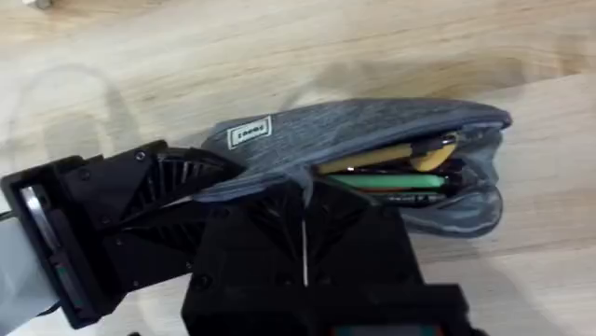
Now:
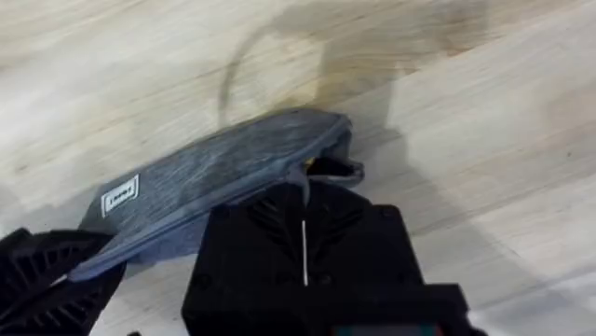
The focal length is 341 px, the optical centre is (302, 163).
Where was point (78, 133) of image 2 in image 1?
[213, 74]
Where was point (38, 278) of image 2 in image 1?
[173, 189]
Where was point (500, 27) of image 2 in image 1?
out of view
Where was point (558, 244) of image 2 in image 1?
out of view
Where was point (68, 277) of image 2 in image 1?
[193, 198]
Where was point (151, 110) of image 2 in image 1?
[290, 65]
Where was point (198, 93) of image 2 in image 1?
[341, 57]
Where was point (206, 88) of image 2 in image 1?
[350, 53]
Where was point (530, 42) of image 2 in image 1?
out of view
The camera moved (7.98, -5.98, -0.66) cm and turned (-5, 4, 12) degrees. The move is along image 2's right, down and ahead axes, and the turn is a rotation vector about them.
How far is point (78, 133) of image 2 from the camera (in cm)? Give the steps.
Match in image 1: (213, 74)
Lens distortion: small
With the camera's turn undone = (213, 74) rotated by (5, -4, -12) degrees = (164, 63)
Parallax in x = 164 - 78 = 86 px
Pixels from centre = 164 - 302 = -138 px
Depth = (focal length * move right - pixels from centre * move ahead) / parallax = (341 * 7.98 - (-138) * (-0.66)) / 86 = (2721.18 - 91.08) / 86 = 2630.1 / 86 = 30.6 cm
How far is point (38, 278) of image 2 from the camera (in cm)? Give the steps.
Match in image 1: (173, 189)
Lens distortion: small
With the camera's turn undone = (173, 189) rotated by (5, -4, -12) degrees = (151, 189)
Parallax in x = 151 - 38 = 113 px
Pixels from centre = 151 - 302 = -151 px
Depth = (focal length * move right - pixels from centre * move ahead) / parallax = (341 * 7.98 - (-151) * (-0.66)) / 113 = (2721.18 - 99.66) / 113 = 2621.52 / 113 = 23.2 cm
